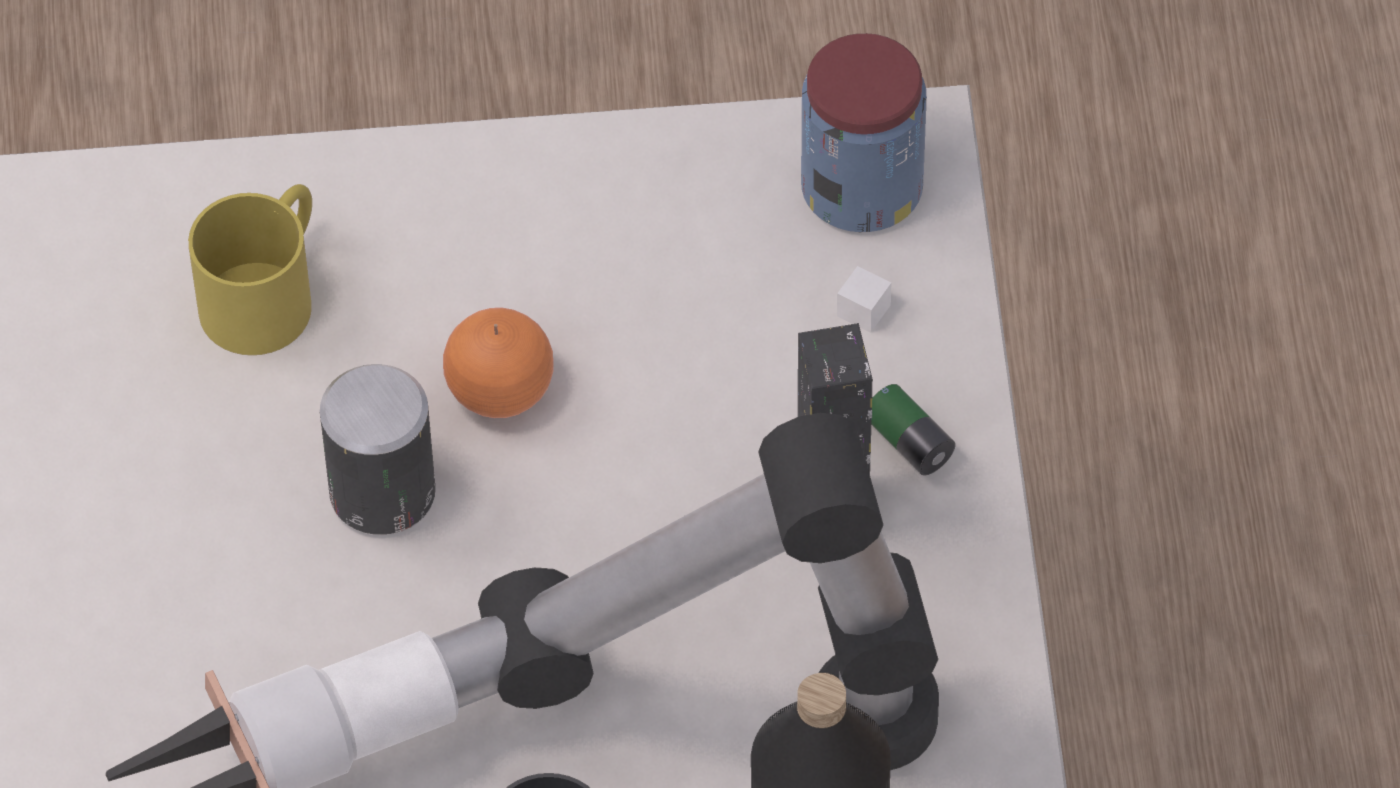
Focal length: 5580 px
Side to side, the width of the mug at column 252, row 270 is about eight centimetres.
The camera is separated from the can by three hundred seventy-eight centimetres.
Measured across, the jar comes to nine centimetres.
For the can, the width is seven centimetres.
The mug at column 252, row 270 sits three hundred ninety-nine centimetres from the camera.
